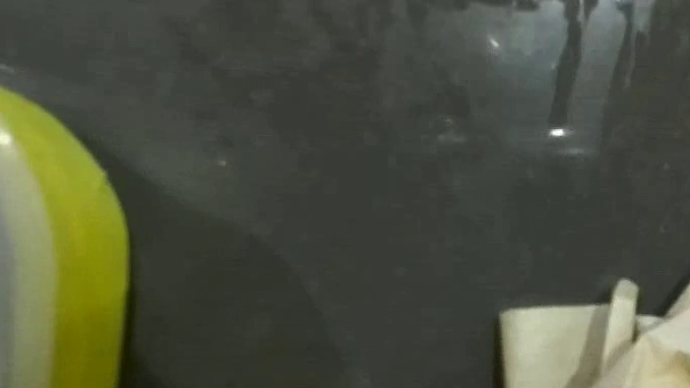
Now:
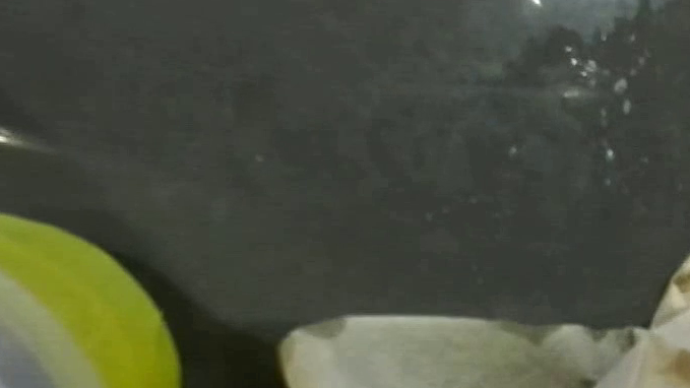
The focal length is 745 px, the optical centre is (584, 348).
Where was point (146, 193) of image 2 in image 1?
[88, 63]
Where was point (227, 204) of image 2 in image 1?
[170, 74]
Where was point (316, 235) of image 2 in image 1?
[261, 104]
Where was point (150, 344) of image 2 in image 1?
[91, 188]
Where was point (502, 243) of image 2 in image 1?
[449, 109]
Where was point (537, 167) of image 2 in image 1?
[479, 30]
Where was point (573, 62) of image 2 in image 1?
out of view
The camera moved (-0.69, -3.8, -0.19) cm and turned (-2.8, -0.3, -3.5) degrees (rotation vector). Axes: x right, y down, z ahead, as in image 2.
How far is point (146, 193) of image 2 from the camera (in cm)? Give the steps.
Match in image 1: (88, 63)
Lens distortion: small
Corrected for the turn = (88, 63) rotated by (2.8, 0.3, 3.5) degrees = (103, -9)
Shift in y = -9 - 193 = -202 px
Pixels from centre = -9 - 348 = -357 px
Depth = (focal length · move down - pixels from centre · move ahead) / shift = (745 · (-3.8) - (-357) · (-0.19)) / (-202) = (-2831 - 67.83) / (-202) = -2898.83 / (-202) = 14.4 cm
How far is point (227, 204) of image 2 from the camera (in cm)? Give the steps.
Match in image 1: (170, 74)
Lens distortion: small
Corrected for the turn = (170, 74) rotated by (2.8, 0.3, 3.5) degrees = (186, 7)
Shift in y = 7 - 204 = -197 px
Pixels from centre = 7 - 348 = -341 px
Depth = (focal length · move down - pixels from centre · move ahead) / shift = (745 · (-3.8) - (-341) · (-0.19)) / (-197) = (-2831 - 64.79) / (-197) = -2895.79 / (-197) = 14.7 cm
